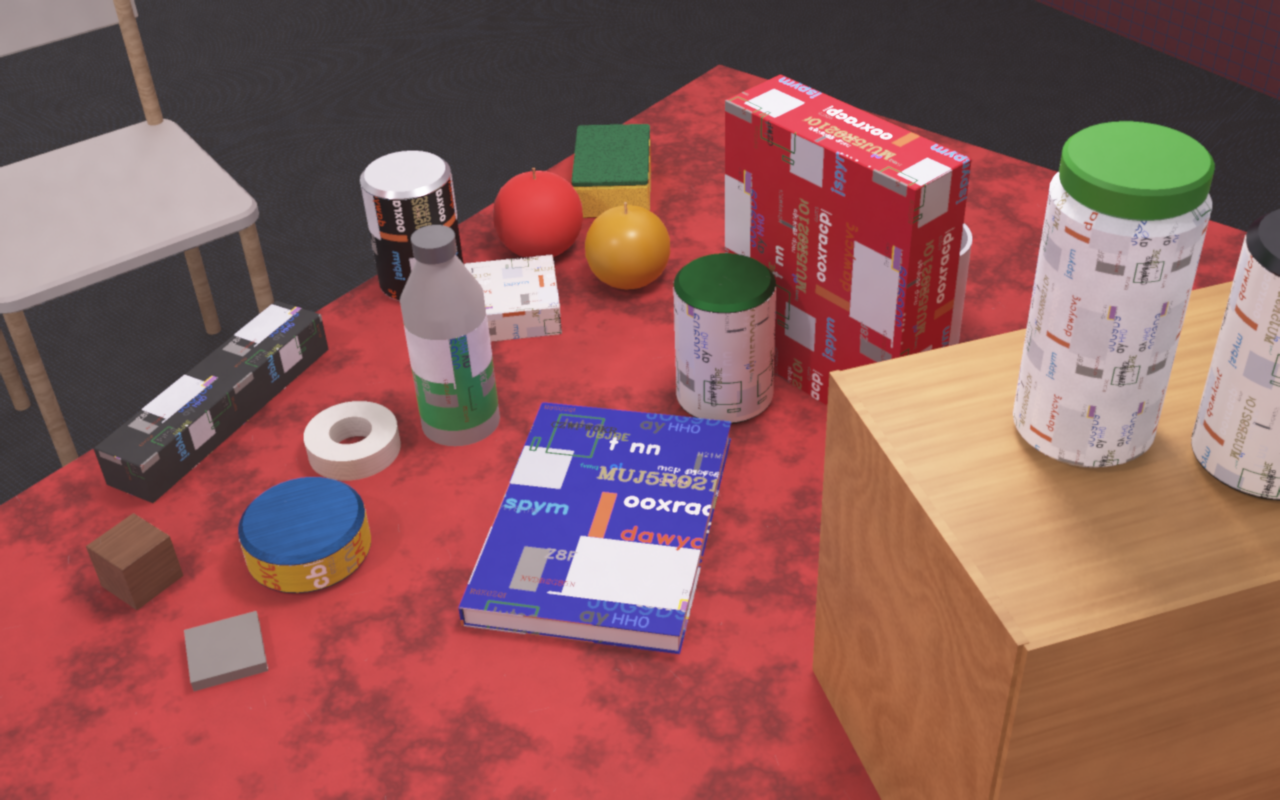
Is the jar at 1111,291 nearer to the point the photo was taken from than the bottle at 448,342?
Yes
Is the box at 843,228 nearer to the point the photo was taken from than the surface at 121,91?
Yes
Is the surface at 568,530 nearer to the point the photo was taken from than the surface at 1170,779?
No
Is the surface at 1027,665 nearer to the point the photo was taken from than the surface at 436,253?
Yes
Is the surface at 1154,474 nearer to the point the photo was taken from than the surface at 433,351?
Yes
